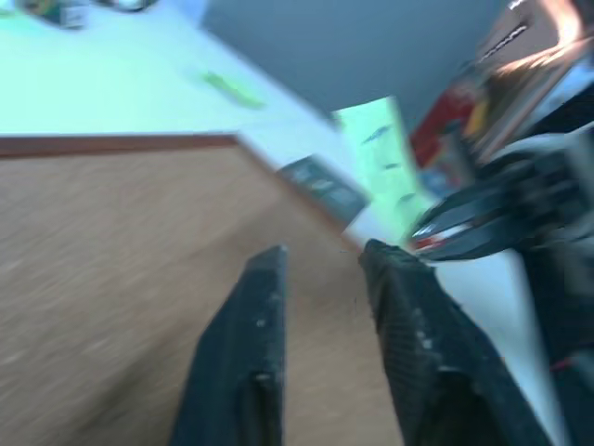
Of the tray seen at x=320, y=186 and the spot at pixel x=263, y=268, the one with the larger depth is the tray seen at x=320, y=186.
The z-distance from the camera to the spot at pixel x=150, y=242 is 20 centimetres.
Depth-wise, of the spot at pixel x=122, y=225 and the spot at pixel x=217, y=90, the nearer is the spot at pixel x=122, y=225.
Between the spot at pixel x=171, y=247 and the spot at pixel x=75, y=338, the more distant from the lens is the spot at pixel x=171, y=247.
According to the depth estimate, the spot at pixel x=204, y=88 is 46 centimetres from the camera.
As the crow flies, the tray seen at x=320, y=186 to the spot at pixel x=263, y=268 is 33 centimetres.
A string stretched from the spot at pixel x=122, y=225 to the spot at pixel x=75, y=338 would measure 7 centimetres.
